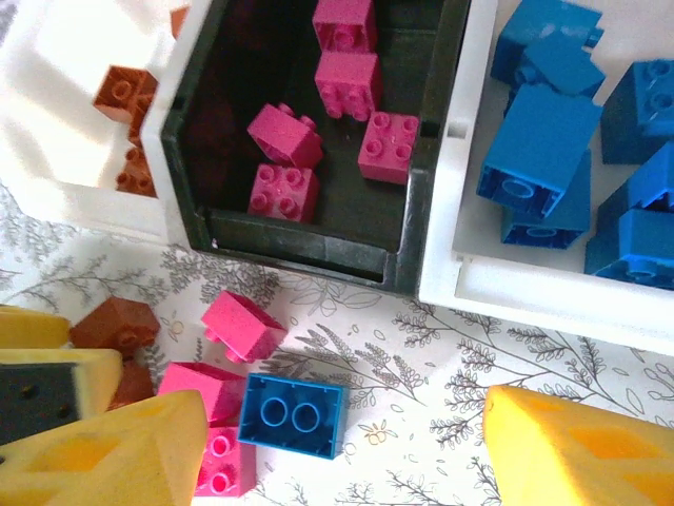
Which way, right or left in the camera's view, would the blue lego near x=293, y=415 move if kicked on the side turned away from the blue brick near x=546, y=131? right
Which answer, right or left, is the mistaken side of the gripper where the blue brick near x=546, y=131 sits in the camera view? left
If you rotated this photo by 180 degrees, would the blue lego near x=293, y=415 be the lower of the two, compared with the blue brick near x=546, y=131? no
